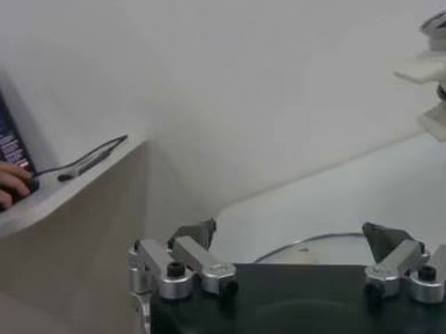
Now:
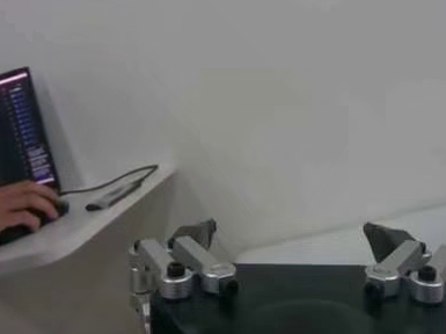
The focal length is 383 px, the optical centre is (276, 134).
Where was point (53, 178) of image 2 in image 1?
[27, 161]
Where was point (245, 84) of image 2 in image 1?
[201, 45]
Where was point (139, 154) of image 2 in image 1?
[109, 126]
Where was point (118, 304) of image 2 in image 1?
[111, 275]
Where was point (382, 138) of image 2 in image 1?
[341, 82]
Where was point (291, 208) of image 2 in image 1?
[262, 161]
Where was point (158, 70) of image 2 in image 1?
[114, 41]
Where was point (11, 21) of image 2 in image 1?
out of view
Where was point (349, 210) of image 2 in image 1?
[318, 156]
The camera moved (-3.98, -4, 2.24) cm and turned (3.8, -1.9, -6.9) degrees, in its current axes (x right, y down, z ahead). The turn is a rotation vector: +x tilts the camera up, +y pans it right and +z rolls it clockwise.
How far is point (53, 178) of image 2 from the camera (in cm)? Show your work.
Same point in image 1: (27, 161)
Lens distortion: small
Without the rotation = (27, 161) rotated by (-3.8, 1.9, 6.9) degrees = (41, 157)
Shift in y = 157 - 178 = -21 px
Pixels from centre = 157 - 134 = 23 px
Depth = (focal length * move down - pixels from centre * move ahead) / shift = (383 * (-4) - 23 * 2.24) / (-21) = (-1532 - 51.52) / (-21) = -1583.52 / (-21) = 75.4 cm
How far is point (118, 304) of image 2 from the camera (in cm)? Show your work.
Same point in image 1: (111, 275)
Lens distortion: small
Without the rotation = (111, 275) rotated by (-3.8, 1.9, 6.9) degrees = (105, 282)
Shift in y = 282 - 304 = -22 px
Pixels from centre = 282 - 134 = 148 px
Depth = (focal length * move down - pixels from centre * move ahead) / shift = (383 * (-4) - 148 * 2.24) / (-22) = (-1532 - 331.52) / (-22) = -1863.52 / (-22) = 84.7 cm
